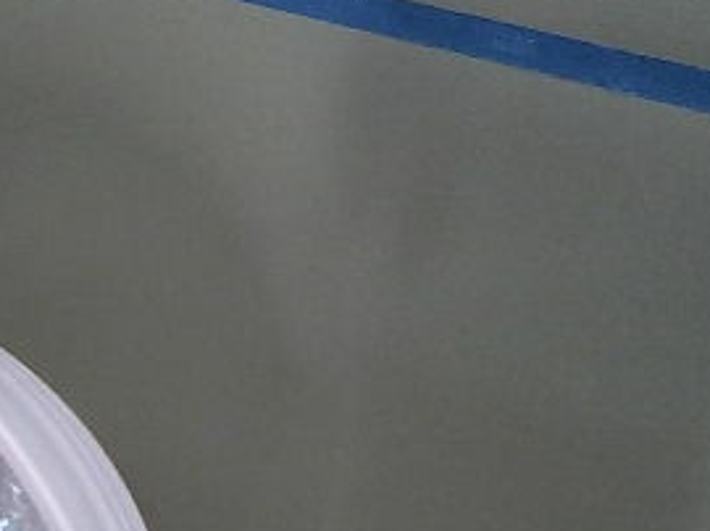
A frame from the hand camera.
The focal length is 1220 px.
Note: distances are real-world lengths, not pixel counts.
Distance (point (222,377), point (301,256)):
3.7 cm
camera range to point (469,337):
29.7 cm
depth of point (332,282):
30.4 cm
viewer distance to point (130,90):
31.4 cm
depth reading for point (206,295):
31.1 cm
point (382,80) distance from lens:
29.9 cm
